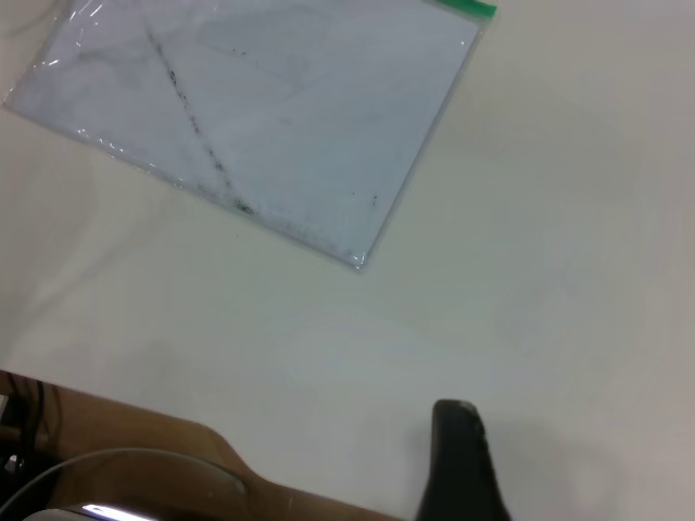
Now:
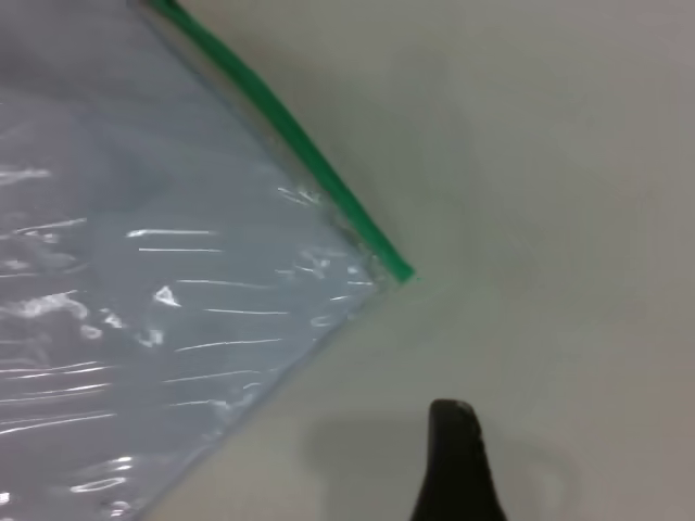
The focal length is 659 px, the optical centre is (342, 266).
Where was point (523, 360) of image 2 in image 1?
[539, 130]
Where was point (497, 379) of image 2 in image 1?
[522, 145]
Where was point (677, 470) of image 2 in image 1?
[656, 186]
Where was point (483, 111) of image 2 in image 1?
out of view
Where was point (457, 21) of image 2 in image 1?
out of view
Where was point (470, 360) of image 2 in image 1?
[502, 135]
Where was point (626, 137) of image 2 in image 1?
out of view
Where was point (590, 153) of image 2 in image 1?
out of view
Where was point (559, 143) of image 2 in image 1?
out of view
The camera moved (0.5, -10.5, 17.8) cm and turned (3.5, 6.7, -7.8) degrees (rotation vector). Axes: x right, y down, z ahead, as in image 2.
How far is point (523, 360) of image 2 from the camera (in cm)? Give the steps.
In image 1: (539, 130)
Lens distortion: small
Corrected for the turn = (539, 130) rotated by (-3.5, -6.7, 7.8) degrees = (469, 196)
Parallax in y = 196 - 360 = -164 px
Pixels from centre = 196 - 266 = -70 px
Depth = (focal length · move down - pixels from centre · move ahead) / parallax = (659 · (-10.5) - (-70) · 17.8) / (-164) = (-6919.5 - (-1246)) / (-164) = -5673.5 / (-164) = 34.6 cm
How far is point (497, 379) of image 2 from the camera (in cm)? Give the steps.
In image 1: (522, 145)
Lens distortion: small
Corrected for the turn = (522, 145) rotated by (-3.5, -6.7, 7.8) degrees = (452, 208)
Parallax in y = 208 - 379 = -171 px
Pixels from centre = 208 - 266 = -58 px
Depth = (focal length · move down - pixels from centre · move ahead) / parallax = (659 · (-10.5) - (-58) · 17.8) / (-171) = (-6919.5 - (-1032.4)) / (-171) = -5887.1 / (-171) = 34.4 cm
